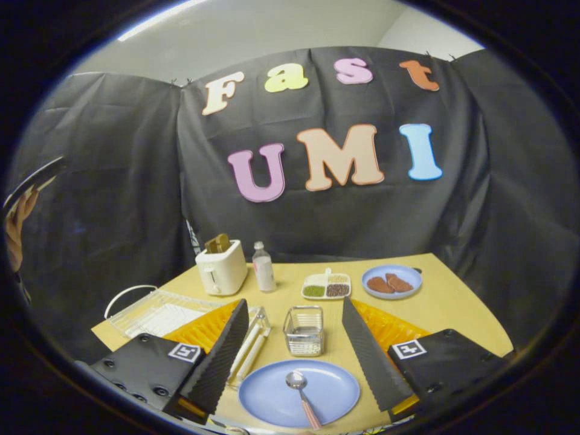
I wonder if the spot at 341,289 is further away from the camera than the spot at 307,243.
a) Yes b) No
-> b) No
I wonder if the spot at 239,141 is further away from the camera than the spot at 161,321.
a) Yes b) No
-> a) Yes
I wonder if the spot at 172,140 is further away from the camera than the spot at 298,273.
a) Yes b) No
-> a) Yes
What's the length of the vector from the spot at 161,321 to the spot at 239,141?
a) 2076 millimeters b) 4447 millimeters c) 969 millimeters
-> c) 969 millimeters
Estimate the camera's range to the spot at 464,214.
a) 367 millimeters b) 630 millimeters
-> b) 630 millimeters
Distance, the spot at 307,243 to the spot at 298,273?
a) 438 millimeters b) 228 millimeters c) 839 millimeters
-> b) 228 millimeters
